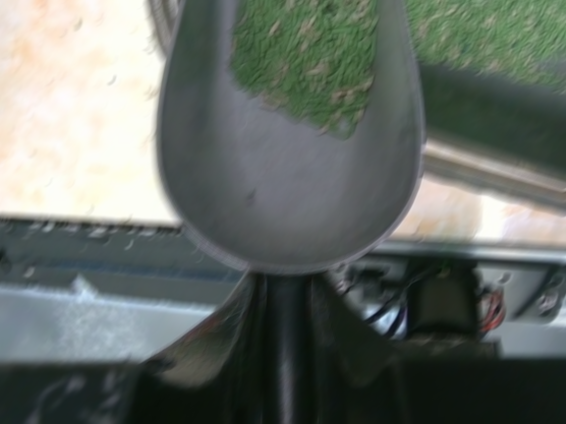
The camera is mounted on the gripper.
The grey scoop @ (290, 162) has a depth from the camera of 14.9 centimetres.
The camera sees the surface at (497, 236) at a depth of 35.1 centimetres.
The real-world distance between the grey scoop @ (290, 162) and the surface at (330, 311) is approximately 6.2 centimetres.
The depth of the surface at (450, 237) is 36.4 centimetres.
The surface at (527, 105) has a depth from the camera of 26.4 centimetres.
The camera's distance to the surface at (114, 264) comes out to 50.8 centimetres.
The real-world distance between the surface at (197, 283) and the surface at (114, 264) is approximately 10.3 centimetres.
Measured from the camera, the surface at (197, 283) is 48.2 centimetres away.
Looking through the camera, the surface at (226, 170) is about 14.9 centimetres away.
